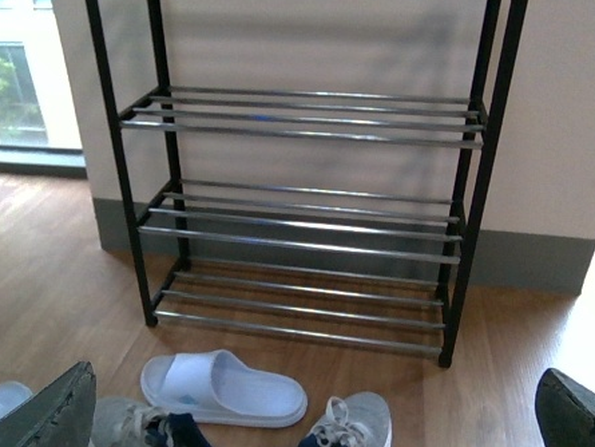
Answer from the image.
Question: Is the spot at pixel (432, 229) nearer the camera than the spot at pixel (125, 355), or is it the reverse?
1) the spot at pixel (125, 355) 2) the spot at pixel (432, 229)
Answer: 1

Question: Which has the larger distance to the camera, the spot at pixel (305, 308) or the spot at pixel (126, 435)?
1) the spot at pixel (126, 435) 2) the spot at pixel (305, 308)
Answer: 2

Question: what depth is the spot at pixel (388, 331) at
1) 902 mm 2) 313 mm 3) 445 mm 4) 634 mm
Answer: 1

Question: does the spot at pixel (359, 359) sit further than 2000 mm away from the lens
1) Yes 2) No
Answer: 2

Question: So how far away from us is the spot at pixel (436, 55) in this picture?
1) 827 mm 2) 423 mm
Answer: 1

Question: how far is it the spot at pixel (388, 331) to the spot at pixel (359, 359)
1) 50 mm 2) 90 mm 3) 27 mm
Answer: 2

